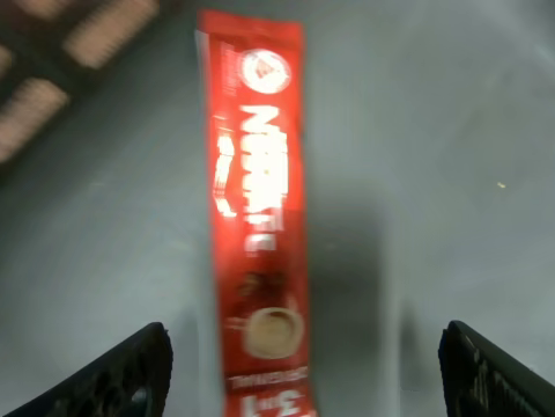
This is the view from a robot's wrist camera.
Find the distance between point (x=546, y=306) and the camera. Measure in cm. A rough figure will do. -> 14cm
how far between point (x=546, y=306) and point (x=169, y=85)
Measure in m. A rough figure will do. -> 0.16m
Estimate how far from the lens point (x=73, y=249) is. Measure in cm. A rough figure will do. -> 12cm
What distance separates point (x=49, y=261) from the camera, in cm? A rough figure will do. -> 12cm
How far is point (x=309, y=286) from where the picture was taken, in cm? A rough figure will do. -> 13cm
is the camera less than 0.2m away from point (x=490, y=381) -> yep
